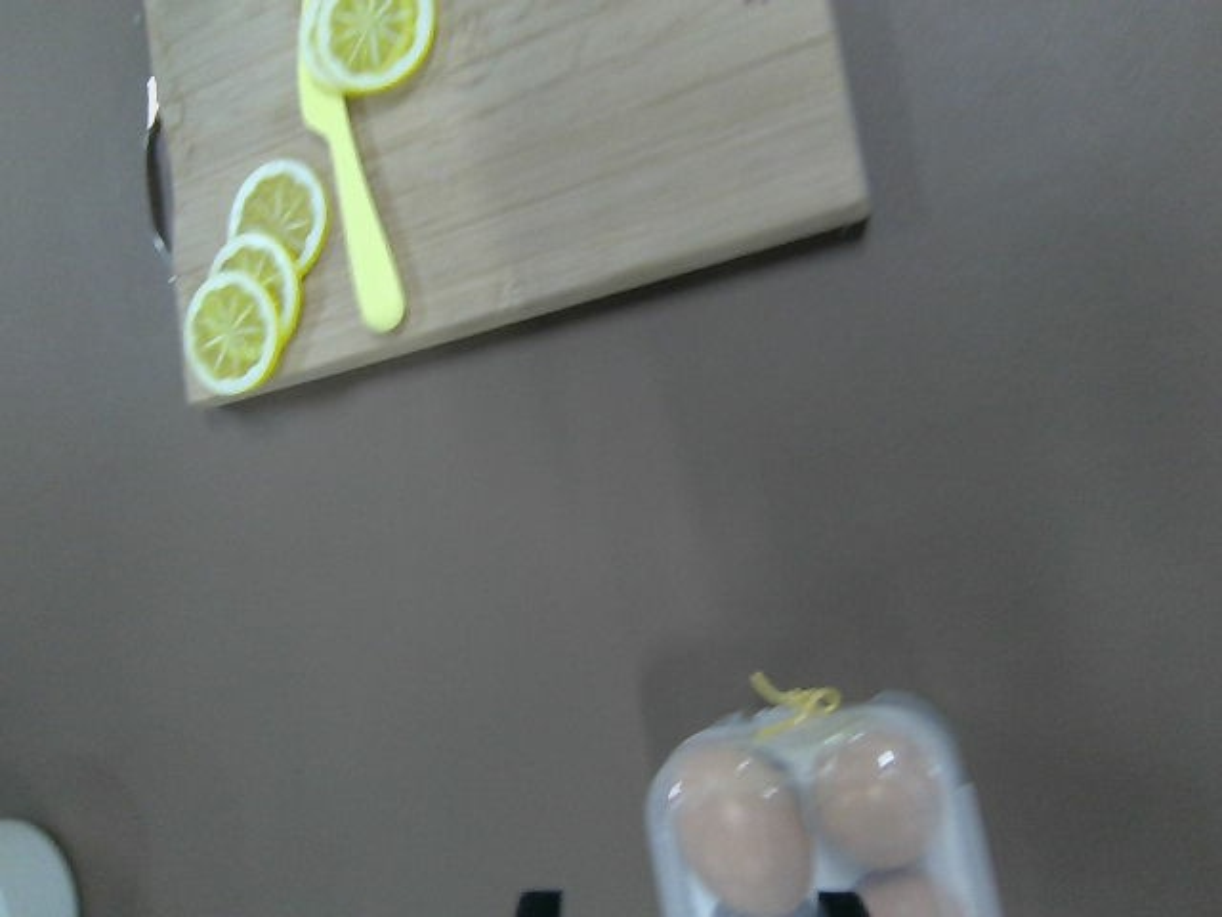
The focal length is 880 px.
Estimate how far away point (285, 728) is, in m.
0.428
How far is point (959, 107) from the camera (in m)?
0.319
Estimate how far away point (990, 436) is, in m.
0.313
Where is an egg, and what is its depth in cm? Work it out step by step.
Position in the image: (736, 812)
Endpoints: (680, 851), (800, 811)
Size in pixels = sqrt((800 - 680)^2 + (851 - 811)^2) = 126 px
Real size: about 4.2 cm
Distance = focal length * real size / size in pixels = 880 * 4.2 / 126 = 29.3 cm
